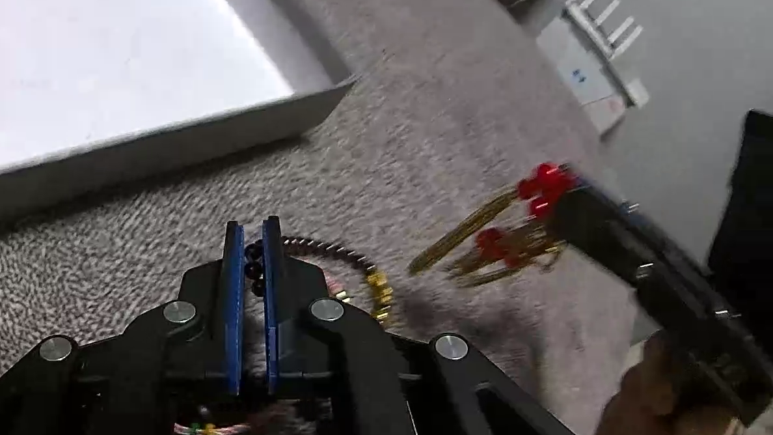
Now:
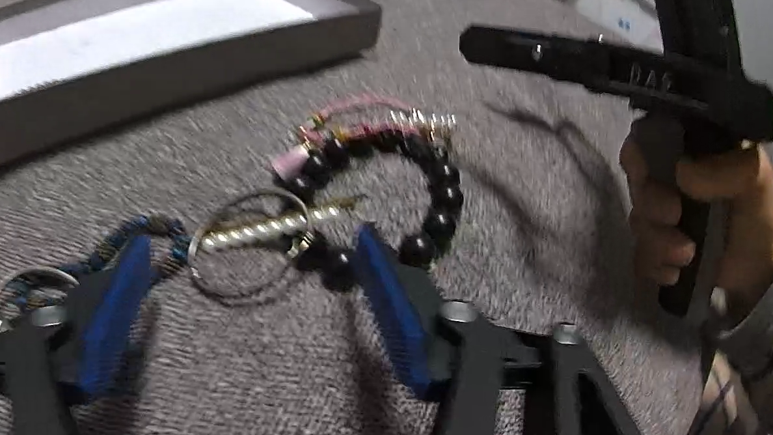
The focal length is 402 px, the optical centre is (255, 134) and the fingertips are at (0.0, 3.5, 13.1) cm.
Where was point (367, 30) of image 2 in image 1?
[322, 107]
